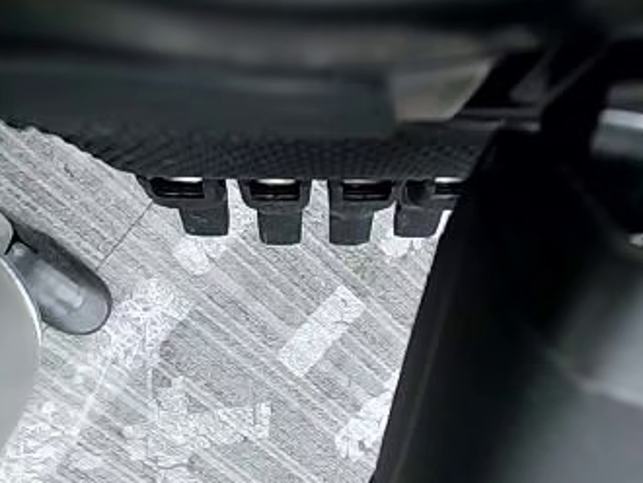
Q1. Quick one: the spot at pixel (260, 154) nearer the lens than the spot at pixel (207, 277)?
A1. yes

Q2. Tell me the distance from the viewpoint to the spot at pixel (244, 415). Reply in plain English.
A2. From the viewpoint of this photo, the spot at pixel (244, 415) is 61.2 cm away.

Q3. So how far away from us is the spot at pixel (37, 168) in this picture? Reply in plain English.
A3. The camera's distance to the spot at pixel (37, 168) comes out to 55.7 cm.

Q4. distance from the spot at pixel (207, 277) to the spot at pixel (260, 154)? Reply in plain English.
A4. Straight-line distance, the spot at pixel (207, 277) to the spot at pixel (260, 154): 53.5 cm.

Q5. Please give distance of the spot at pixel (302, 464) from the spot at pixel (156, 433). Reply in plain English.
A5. The direct distance between the spot at pixel (302, 464) and the spot at pixel (156, 433) works out to 16.8 cm.

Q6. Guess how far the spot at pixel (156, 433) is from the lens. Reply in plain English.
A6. The camera is separated from the spot at pixel (156, 433) by 58.7 cm.

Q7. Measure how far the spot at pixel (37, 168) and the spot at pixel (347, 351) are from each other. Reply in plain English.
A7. Measured point to point, the spot at pixel (37, 168) and the spot at pixel (347, 351) are 36.2 cm apart.

